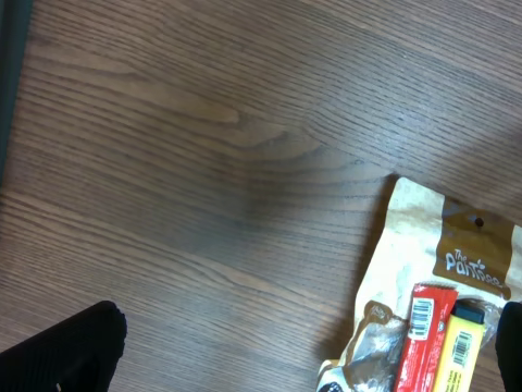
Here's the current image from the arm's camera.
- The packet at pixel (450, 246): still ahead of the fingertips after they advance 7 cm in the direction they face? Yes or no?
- yes
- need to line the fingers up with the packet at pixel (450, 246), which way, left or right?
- right
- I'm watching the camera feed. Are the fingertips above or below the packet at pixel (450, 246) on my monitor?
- below
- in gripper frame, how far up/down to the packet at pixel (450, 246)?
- 7.7 cm down
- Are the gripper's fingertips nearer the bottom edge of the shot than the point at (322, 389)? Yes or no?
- no
